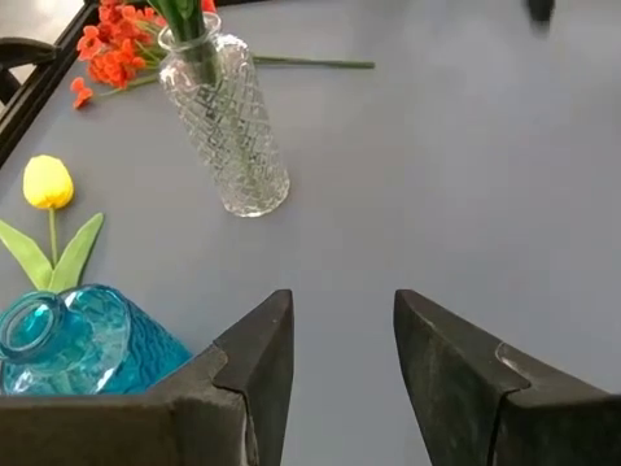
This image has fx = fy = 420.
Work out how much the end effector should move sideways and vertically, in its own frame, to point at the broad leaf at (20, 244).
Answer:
Shift 230 mm left and 59 mm down.
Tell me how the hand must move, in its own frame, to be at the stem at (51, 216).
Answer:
The gripper should go 219 mm left, 45 mm down and 229 mm forward.
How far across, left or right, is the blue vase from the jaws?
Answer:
Best guess: 104 mm left.
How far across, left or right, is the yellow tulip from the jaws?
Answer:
Best guess: 220 mm left.
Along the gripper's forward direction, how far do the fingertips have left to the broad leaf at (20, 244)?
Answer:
Roughly 201 mm ahead of the tips.
